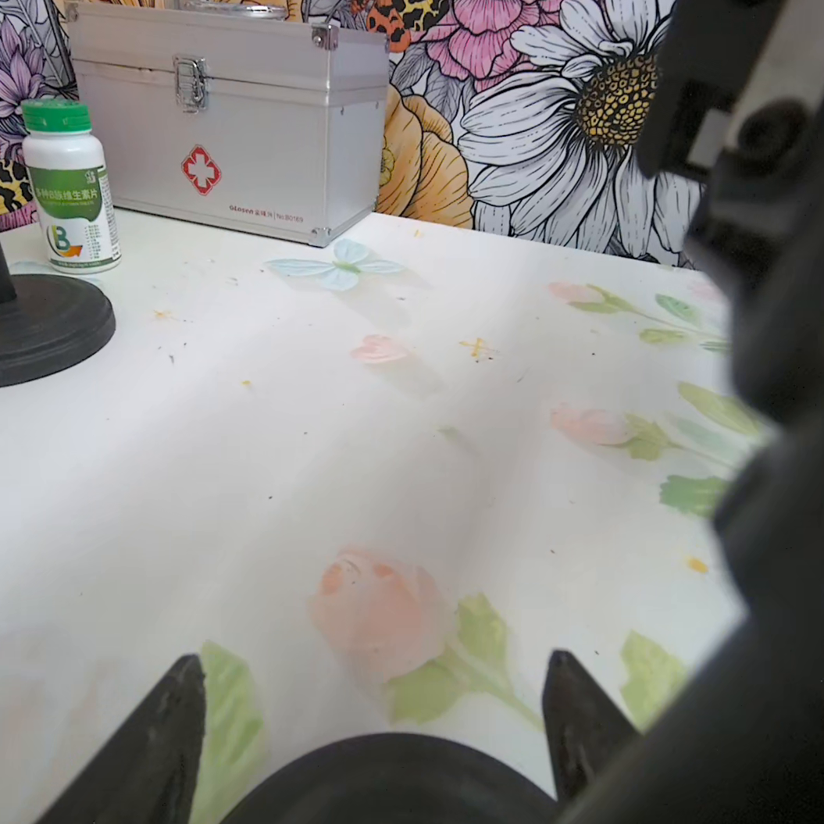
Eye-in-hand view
Question: How far does the hand need to go straight ahead to be even with the white green-capped bottle? I need it in inches.
Answer: Something like 13.1 inches.

Question: How far does the hand need to go straight ahead to be even with the black stand pole located at (2, 329)? I need it in inches.
Answer: Something like 8.3 inches.

Question: Camera frame question: should the TCP go up or down to point at the white green-capped bottle?
Answer: Shift up, then it points at the white green-capped bottle.

Question: How far do I shift left or right to line up with the white green-capped bottle? I need it in inches.
Answer: Roughly 8.7 inches left for the white green-capped bottle.

